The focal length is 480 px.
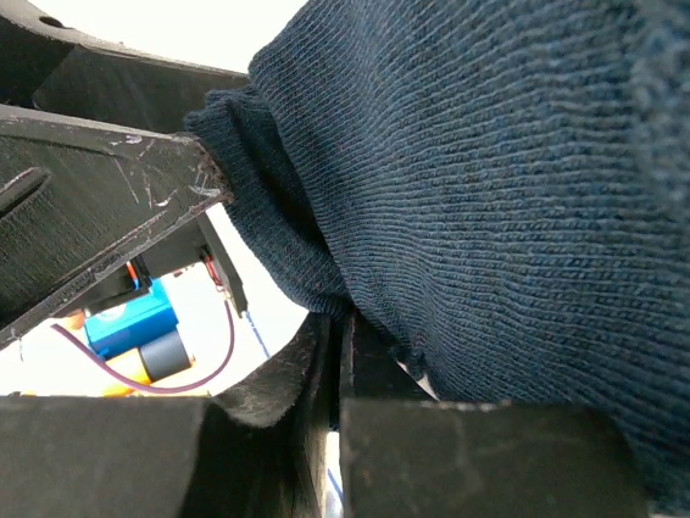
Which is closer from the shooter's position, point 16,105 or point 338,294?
point 338,294

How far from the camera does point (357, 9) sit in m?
0.077

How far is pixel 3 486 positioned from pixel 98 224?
0.272 ft

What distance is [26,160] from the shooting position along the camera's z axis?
0.099 meters

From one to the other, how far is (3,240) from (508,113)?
0.362 feet

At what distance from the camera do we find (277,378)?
8.6 centimetres

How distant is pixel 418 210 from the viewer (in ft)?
0.266

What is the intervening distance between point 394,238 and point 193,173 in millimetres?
44

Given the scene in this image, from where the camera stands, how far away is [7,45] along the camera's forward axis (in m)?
0.142

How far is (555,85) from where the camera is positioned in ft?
0.154

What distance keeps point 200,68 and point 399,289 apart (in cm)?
8.9

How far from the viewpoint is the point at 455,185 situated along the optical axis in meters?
0.069

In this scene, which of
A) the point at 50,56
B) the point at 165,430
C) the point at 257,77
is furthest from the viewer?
the point at 50,56

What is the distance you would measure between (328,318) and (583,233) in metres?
0.081

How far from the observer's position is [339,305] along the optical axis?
12.8cm

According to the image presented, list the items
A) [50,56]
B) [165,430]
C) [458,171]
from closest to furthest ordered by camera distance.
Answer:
1. [165,430]
2. [458,171]
3. [50,56]

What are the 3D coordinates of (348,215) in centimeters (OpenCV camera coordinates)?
(0.1, -1.0, 10.9)

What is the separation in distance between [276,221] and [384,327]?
39 millimetres

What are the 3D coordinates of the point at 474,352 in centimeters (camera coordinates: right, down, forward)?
(2.2, 1.6, 8.0)

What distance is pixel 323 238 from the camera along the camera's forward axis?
12.5cm

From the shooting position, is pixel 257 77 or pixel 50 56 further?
pixel 50 56

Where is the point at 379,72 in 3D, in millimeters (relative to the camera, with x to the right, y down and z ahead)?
(6, -30, 77)

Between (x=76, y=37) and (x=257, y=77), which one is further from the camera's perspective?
(x=76, y=37)
